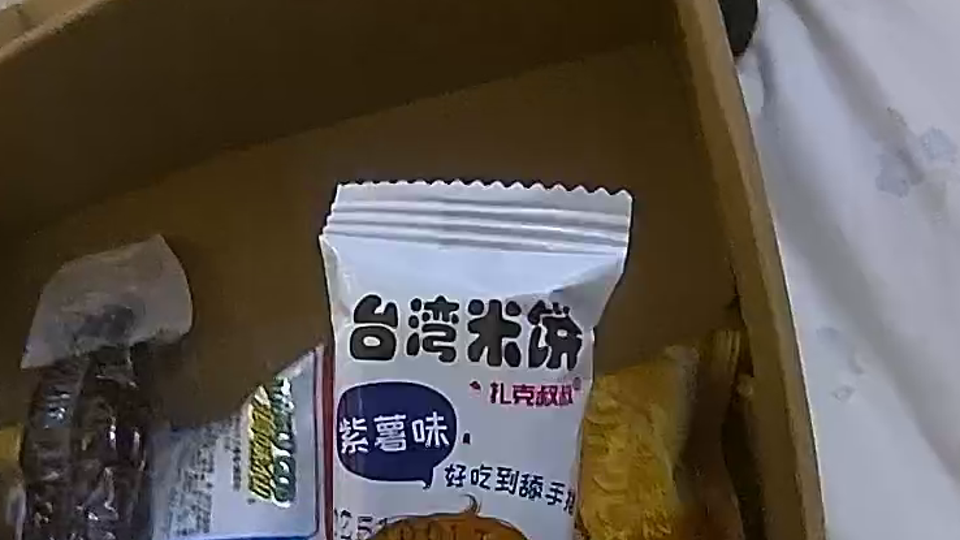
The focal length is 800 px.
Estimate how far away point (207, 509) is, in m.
0.182
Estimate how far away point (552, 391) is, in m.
0.099
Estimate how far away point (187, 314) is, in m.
0.240
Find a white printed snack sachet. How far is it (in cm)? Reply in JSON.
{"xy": [468, 298], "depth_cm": 9.9}
